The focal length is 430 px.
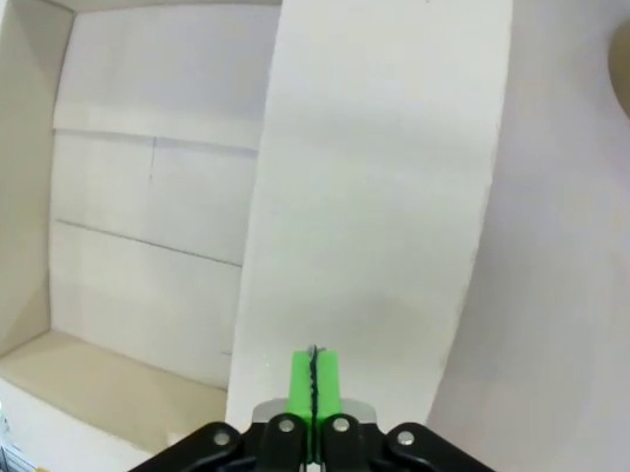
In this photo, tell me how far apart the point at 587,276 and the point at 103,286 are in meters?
0.443

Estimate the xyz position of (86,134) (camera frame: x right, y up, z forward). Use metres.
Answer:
(-0.217, 0.100, 0.354)

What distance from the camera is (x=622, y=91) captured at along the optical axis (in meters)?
0.261

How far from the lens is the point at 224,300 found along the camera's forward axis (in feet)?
1.160

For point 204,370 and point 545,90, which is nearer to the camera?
point 545,90

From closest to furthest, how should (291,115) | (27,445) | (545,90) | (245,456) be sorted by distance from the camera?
(245,456), (291,115), (545,90), (27,445)

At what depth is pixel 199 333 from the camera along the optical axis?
363 millimetres

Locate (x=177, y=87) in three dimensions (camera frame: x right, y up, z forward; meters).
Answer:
(-0.116, 0.129, 0.332)

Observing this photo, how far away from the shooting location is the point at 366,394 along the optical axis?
0.799 feet

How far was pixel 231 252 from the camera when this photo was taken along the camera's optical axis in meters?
0.347

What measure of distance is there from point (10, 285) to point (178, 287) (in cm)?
17.3

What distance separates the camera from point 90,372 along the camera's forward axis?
0.342 meters

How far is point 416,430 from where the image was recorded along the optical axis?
0.098 metres

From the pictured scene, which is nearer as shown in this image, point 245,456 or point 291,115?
point 245,456

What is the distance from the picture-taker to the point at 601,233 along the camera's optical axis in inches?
11.54

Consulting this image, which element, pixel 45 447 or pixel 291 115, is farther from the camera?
pixel 45 447

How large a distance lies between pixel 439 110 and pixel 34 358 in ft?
1.338

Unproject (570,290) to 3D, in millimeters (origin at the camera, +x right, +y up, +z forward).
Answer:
(215, -42, 304)

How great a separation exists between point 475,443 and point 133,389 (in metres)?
0.320

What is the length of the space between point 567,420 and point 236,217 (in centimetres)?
35.9

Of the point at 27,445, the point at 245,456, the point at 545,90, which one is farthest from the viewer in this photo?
the point at 27,445

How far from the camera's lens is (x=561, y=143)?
290mm

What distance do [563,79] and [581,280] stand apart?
6.50 inches
